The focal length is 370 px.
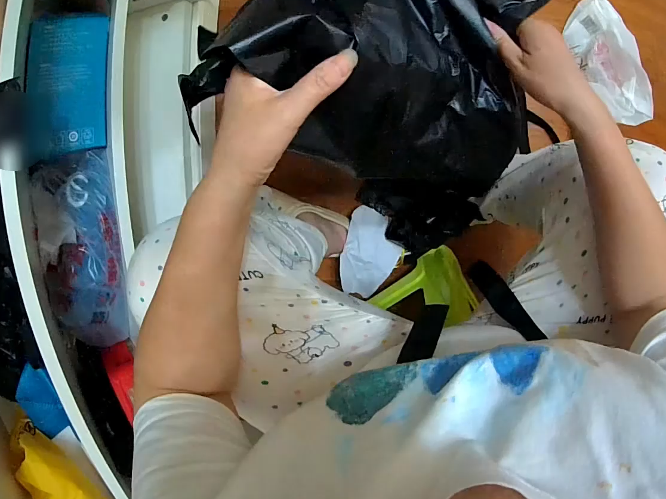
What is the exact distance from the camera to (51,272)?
1.357 feet

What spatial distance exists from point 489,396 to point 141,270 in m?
0.316

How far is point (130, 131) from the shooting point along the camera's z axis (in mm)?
601

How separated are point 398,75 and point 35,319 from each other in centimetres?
40.5

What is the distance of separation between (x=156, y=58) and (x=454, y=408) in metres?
0.700

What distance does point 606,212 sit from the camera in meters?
0.250

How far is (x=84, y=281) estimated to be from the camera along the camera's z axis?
1.429 feet

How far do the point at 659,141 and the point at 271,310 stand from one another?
897 millimetres

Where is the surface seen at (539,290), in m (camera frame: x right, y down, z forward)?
(0.231, 0.046, 0.365)

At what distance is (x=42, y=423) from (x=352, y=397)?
433mm

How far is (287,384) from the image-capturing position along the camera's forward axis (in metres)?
0.349

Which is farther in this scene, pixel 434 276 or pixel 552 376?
pixel 434 276

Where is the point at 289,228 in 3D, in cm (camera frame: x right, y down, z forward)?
(-6.1, -2.8, 50.6)

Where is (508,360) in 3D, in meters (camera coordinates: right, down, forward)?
(0.125, 0.079, 0.232)

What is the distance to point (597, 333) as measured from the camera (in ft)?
1.020

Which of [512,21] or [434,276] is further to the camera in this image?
[434,276]

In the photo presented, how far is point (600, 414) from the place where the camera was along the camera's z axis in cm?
15.7

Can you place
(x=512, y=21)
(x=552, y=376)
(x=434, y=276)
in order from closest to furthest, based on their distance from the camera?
(x=552, y=376)
(x=512, y=21)
(x=434, y=276)

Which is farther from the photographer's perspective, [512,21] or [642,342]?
[512,21]

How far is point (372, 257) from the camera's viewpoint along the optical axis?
2.395 feet

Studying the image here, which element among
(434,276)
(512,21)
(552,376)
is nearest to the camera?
(552,376)

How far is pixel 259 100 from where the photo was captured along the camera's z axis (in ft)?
0.695

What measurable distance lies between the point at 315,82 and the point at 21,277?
1.092 feet
